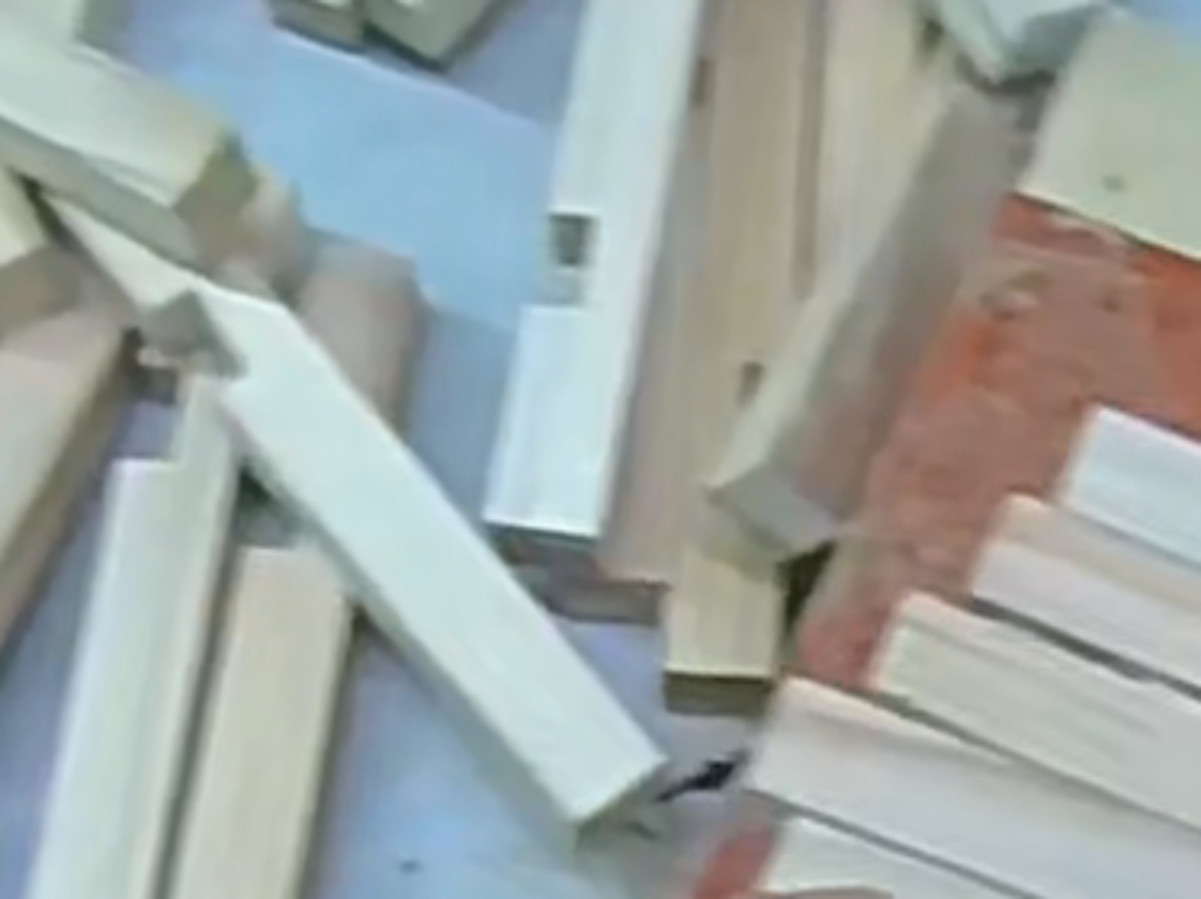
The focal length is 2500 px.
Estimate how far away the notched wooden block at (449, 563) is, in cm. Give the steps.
Edges: (199, 302), (622, 810)
Actual size ≈ 10.5 cm
Size in the image = √((622 − 199)² + (810 − 302)²) = 661 px
Depth = focal length × actual size ÷ size in the image = 2500 × 10.5 ÷ 661 = 39.7 cm
